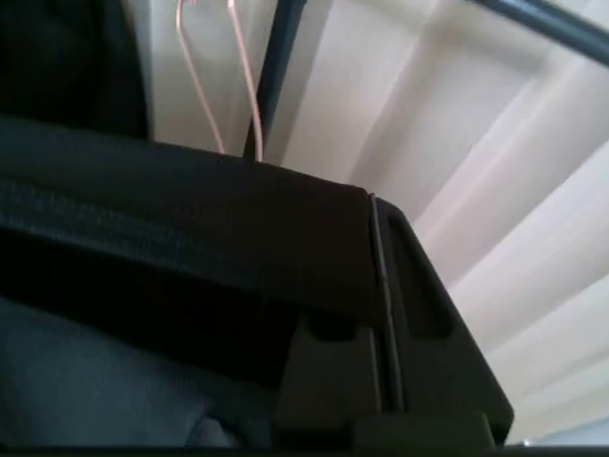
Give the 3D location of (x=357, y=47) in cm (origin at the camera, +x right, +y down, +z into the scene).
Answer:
(6.8, -22.8, 51.5)

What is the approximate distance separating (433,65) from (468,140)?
0.109 m

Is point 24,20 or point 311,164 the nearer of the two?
point 24,20

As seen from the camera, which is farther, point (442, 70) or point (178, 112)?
point (178, 112)

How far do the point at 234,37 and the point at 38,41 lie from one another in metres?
0.227

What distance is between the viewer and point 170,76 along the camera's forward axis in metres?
0.570

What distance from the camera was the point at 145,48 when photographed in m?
0.526

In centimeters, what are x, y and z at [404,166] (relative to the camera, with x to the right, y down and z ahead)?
(15.3, -9.3, 61.7)

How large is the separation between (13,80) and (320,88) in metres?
0.356

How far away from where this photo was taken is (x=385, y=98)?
56.2cm

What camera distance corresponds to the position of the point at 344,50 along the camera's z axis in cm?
50.9

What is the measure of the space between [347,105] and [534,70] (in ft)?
0.818

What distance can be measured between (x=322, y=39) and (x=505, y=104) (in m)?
0.238

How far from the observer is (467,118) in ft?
1.698

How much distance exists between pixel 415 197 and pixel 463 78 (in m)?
0.204

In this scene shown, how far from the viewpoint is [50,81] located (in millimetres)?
524

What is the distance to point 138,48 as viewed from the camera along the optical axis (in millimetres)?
532

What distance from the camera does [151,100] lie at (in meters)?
0.588

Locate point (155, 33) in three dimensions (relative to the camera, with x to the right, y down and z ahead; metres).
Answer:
(-0.178, -0.235, 0.509)

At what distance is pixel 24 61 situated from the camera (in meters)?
0.478

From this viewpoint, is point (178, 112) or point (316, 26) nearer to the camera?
point (316, 26)
